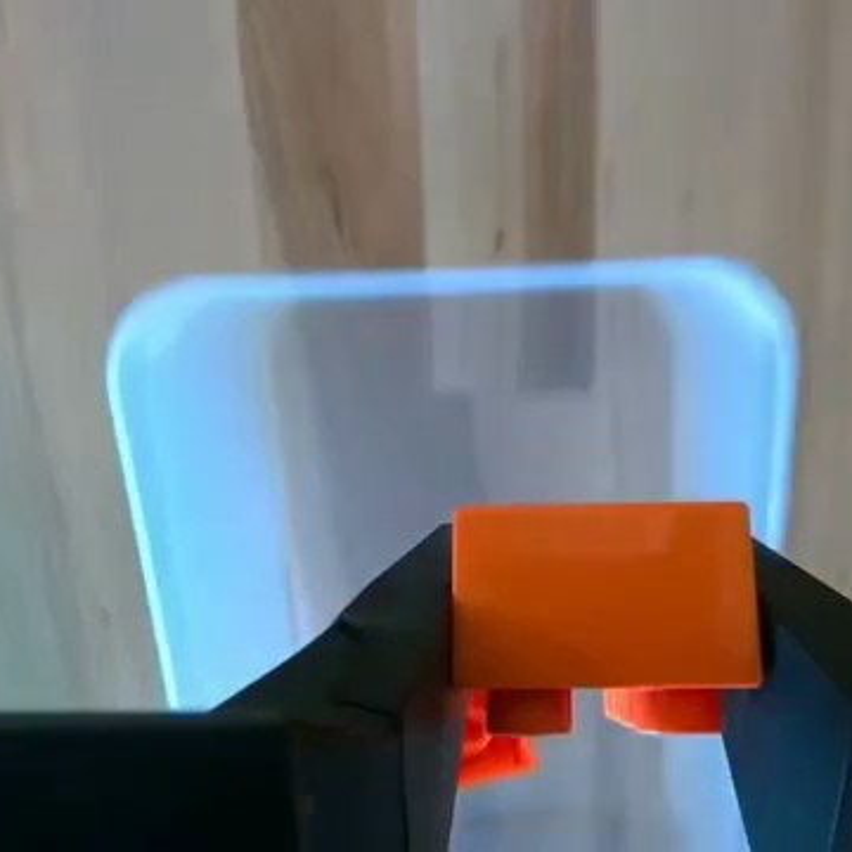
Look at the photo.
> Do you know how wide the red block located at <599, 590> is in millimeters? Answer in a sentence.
The true width of the red block located at <599, 590> is 18 mm.
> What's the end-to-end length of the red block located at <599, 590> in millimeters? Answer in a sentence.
The longest side of the red block located at <599, 590> is approximately 31 mm.
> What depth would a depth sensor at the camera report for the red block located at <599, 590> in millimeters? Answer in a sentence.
The red block located at <599, 590> appears at a camera distance of 80 mm.
